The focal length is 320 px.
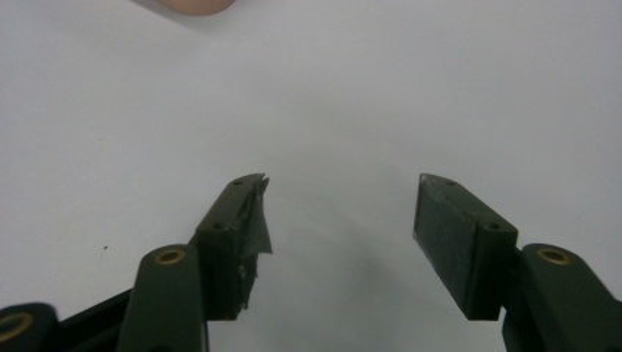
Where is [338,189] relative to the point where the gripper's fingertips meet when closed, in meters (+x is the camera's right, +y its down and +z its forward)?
(0.003, 0.000, 0.026)

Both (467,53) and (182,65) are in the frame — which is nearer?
(182,65)

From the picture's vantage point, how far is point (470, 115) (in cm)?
16.3

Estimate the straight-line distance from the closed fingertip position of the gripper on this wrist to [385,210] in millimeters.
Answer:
35

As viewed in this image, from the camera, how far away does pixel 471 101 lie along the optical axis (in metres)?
0.17

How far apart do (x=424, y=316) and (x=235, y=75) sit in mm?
135

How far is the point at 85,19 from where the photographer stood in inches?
6.20

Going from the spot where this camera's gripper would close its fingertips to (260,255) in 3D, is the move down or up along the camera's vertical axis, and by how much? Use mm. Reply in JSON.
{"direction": "down", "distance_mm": 24}

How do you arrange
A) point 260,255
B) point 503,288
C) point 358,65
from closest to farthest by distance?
point 503,288 → point 260,255 → point 358,65

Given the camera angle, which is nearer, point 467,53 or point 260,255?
point 260,255

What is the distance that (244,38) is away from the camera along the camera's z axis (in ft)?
0.54

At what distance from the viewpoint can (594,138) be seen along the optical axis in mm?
167

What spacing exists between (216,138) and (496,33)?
0.576ft

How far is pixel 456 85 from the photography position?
170mm

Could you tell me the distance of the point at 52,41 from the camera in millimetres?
150

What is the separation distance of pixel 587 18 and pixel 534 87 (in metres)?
0.08

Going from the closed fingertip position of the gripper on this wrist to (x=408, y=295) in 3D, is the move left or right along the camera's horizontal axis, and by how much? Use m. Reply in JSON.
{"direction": "right", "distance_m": 0.030}

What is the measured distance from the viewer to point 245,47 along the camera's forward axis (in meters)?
0.16

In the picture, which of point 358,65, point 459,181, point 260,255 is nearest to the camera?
point 260,255

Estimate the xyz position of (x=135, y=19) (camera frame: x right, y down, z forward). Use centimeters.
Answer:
(-8.9, -8.0, 16.1)

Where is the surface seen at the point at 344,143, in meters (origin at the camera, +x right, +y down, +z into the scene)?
(0.015, -0.015, 0.148)

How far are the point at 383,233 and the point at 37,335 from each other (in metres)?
0.11

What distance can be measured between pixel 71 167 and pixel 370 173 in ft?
0.41

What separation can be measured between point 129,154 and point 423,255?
0.422 ft

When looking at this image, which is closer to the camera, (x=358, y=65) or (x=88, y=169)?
(x=88, y=169)

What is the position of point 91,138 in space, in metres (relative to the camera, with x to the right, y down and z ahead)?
(-0.092, -0.016, 0.134)

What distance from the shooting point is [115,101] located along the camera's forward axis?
0.14 m
